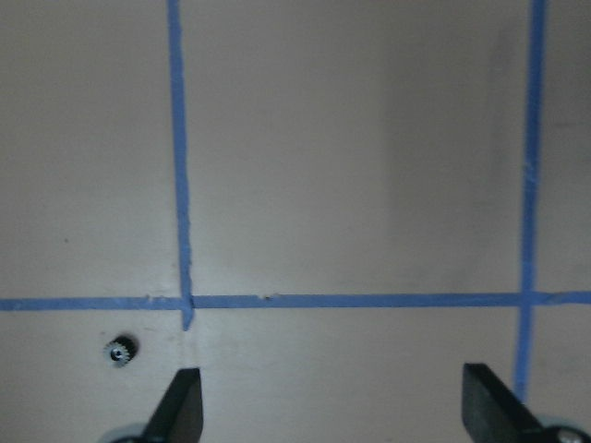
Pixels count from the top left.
Tell me if the point at (265,72) is farther away than the point at (54,354). (yes/no) no
please estimate depth for the point at (388,253)
Report lengths in metres. Reply in plain English. Approximately 0.307 m.
camera to the point at (183,83) distance pls
Report lengths in metres. Reply in plain English. I'd say 0.303 m.
How far from the point at (363,378) is the point at (265,72)? Report lengths in metres. Reply in plain English. Roughly 0.234 m in a straight line.
In this picture, how far from the camera is the point at (363,378)? Report lengths in metres. Reply in plain English. It's roughly 0.322 m from the lens.
What depth does the camera see the point at (33,174) at? Report lengths in metres. Reply in plain English. About 0.323 m.
